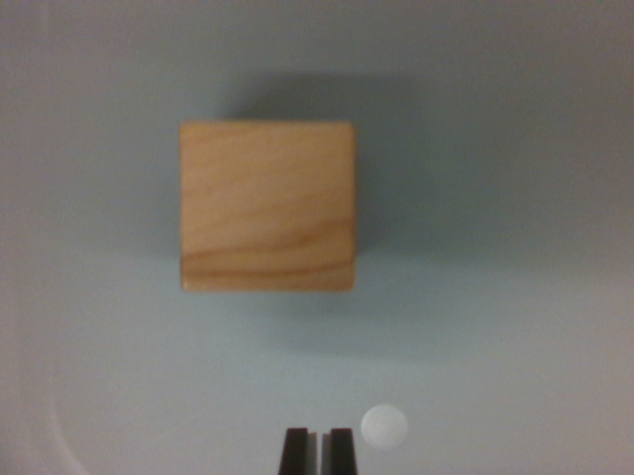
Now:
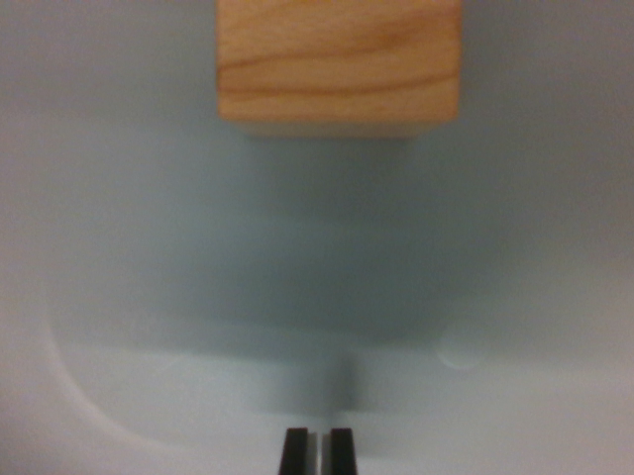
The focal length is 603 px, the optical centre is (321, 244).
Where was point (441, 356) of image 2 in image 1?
[365, 439]
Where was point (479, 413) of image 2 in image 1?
out of view
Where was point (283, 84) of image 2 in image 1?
[228, 269]
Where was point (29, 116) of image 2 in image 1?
[43, 258]
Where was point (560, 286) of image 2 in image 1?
[457, 384]
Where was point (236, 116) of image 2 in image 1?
[194, 290]
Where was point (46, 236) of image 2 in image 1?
[55, 348]
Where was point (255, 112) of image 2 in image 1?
[208, 288]
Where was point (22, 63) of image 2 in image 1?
[37, 218]
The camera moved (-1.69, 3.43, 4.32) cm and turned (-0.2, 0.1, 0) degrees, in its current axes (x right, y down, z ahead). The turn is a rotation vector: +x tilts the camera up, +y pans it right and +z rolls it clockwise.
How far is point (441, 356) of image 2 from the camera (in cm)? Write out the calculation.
Match in image 1: (365, 439)
Lens distortion: small
Without the rotation = (365, 439) rotated by (0.2, -0.1, 0) degrees = (364, 437)
Disparity in y = 437 - 356 = 81 px
Pixels from centre = 437 - 244 = 193 px
Depth = (focal length * move down - pixels from centre * move ahead) / disparity = (603 * 3.43 - 193 * 4.32) / 81 = (2068.29 - 833.76) / 81 = 1234.53 / 81 = 15.2 cm
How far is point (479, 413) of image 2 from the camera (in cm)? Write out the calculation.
Match in image 1: out of view, so can't triangulate
Depth ~ 15.9 cm
